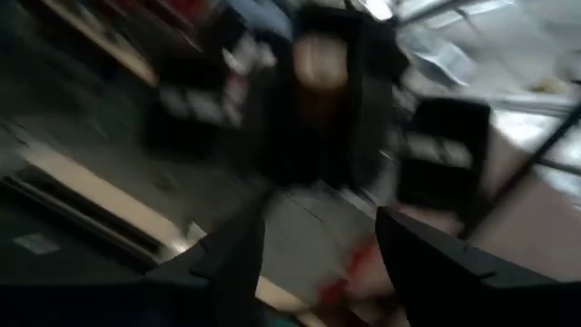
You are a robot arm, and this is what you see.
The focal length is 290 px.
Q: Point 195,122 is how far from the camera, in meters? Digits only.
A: 0.17
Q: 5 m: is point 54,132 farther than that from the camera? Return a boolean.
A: False
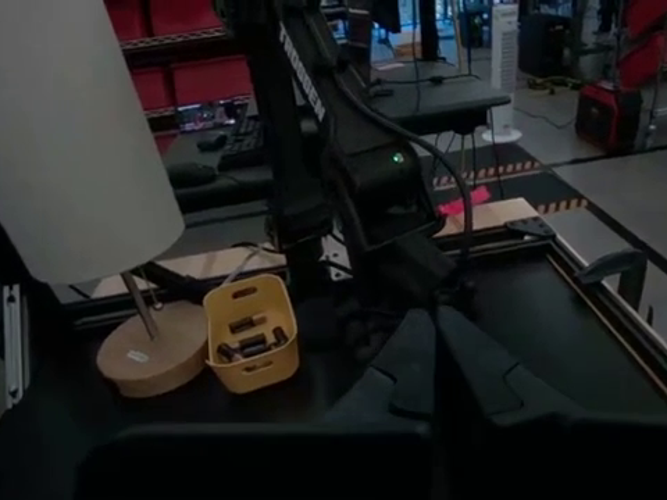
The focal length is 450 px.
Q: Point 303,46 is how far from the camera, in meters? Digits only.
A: 0.38
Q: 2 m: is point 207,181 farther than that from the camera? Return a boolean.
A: False
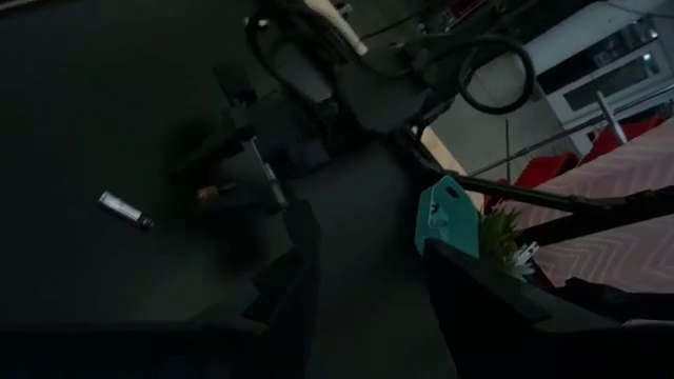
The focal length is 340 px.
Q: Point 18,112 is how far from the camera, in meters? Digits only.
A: 0.26
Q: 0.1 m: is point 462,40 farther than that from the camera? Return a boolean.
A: True
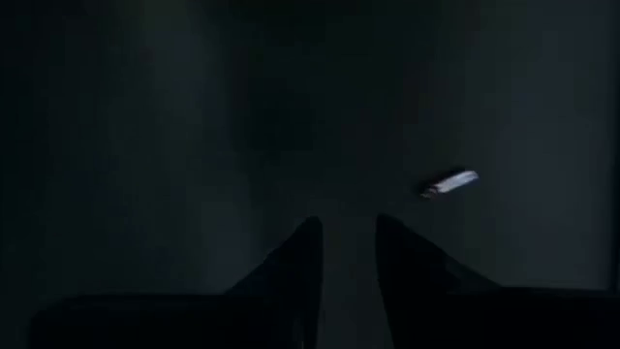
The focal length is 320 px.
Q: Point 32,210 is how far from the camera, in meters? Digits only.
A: 0.20
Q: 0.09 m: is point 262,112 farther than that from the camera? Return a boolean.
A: True
